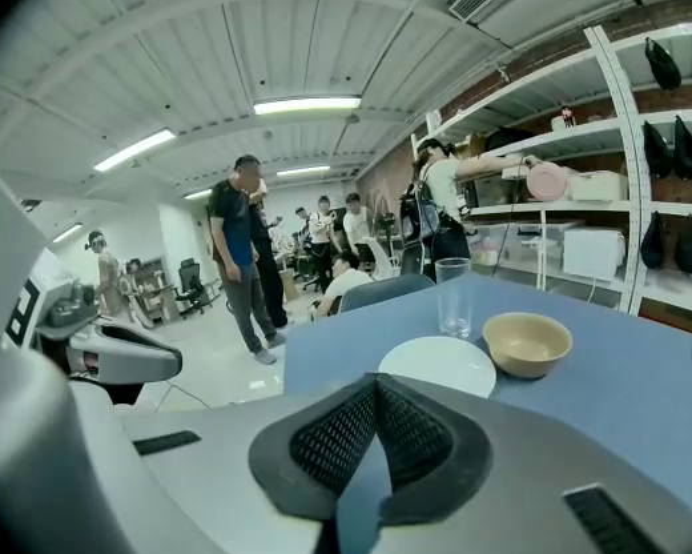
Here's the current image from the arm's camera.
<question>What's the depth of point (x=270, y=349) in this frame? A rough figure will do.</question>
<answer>2.0 m.</answer>
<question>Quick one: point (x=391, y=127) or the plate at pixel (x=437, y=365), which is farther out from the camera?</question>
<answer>Point (x=391, y=127).</answer>
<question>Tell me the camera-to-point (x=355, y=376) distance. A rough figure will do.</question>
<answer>0.3 m.</answer>
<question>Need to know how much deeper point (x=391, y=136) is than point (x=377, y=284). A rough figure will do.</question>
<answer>2.7 m.</answer>
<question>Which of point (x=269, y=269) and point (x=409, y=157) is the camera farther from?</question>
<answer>Point (x=409, y=157).</answer>
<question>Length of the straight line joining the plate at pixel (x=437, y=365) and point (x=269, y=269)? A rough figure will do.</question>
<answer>2.2 m.</answer>
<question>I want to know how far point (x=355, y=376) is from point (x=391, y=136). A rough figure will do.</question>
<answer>4.3 m.</answer>
